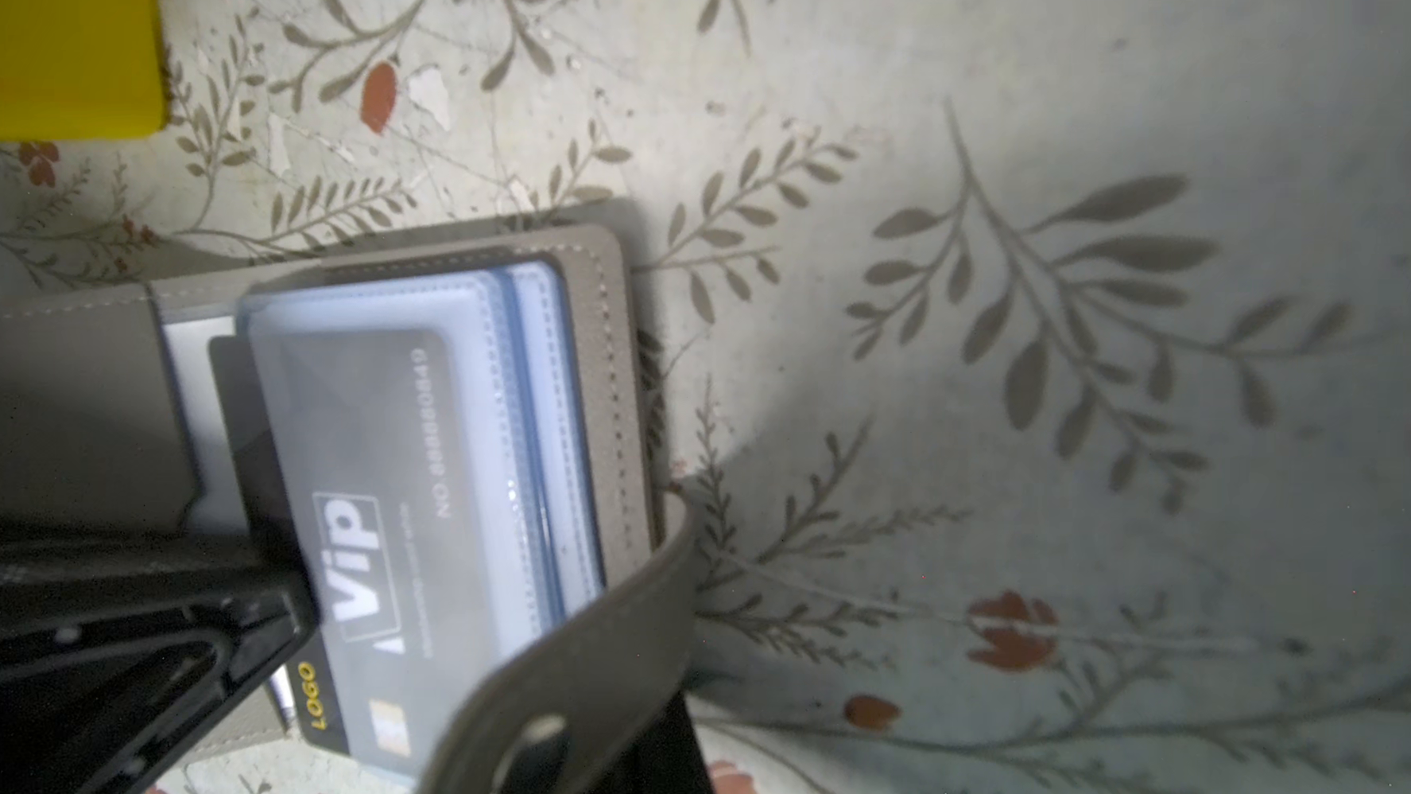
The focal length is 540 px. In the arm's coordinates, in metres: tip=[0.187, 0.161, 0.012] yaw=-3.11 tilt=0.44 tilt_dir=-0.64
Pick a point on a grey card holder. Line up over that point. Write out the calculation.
Grey card holder: at (42, 412)
Spot straight below the gripper: (642, 650)
Offset right in the image ≈ -0.111 m
Offset up in the image ≈ 0.040 m
Image right, in the arm's axes = (cos(yaw), sin(yaw)) = (cos(-3.11), sin(-3.11)) = (-1.000, -0.032)
Image up, in the arm's axes = (-sin(yaw), cos(yaw)) = (0.032, -1.000)
Move = offset right · image right + offset up · image up = -0.111 · (-1.000, -0.032) + 0.040 · (0.032, -1.000) = (0.112, -0.036) m
New position = tip + move = (0.187, 0.161) + (0.112, -0.036) = (0.299, 0.125) m
Distance to move = √(0.112² + (-0.036)²) = 0.118 m
Already lined up (within 0.02 m)? 0.118 ≥ 0.02, so no
